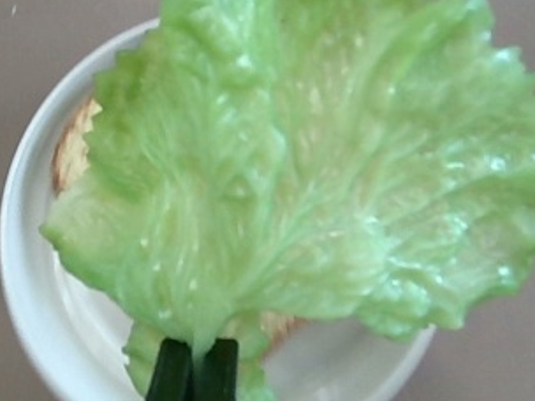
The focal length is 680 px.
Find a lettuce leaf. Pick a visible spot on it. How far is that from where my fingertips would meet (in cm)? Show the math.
Where the fingertips would meet: pixel (202, 383), depth ≈ 16.4 cm
Lettuce leaf: pixel (315, 145), depth ≈ 14.6 cm
Ahead = object depth - fingertip depth = 14.6 - 16.4 = -1.8 cm
Right of the fingertips ≈ 2.5 cm
Down from the fingertips ≈ -5.8 cm
Total distance = √(ahead² + right² + down²) = √((-1.8)² + 2.5² + (-5.8)²) = 6.6 cm
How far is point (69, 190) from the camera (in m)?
0.166
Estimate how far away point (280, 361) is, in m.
0.304
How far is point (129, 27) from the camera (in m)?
0.337
